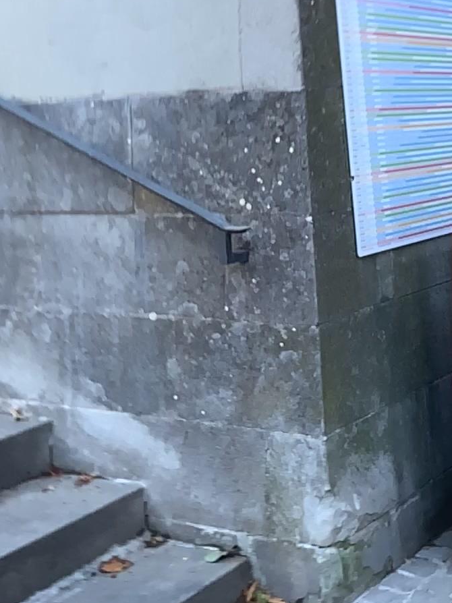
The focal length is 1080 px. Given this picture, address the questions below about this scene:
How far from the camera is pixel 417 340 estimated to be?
2.91 meters

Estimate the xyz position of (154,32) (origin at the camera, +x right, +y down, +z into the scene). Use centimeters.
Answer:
(-19, -70, 279)

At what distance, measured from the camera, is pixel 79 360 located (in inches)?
120

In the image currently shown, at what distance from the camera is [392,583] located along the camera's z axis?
9.26 ft

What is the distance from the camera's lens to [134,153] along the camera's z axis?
2.87 metres

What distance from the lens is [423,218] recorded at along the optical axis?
118 inches

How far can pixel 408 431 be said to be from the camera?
2923 millimetres

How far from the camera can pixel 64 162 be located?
301cm

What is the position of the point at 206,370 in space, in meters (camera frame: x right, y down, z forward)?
(-0.05, 0.18, 2.84)

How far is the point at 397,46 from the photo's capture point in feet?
9.65

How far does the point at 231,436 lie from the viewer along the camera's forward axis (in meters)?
2.82

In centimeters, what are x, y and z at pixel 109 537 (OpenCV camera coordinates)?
(-29, 60, 284)
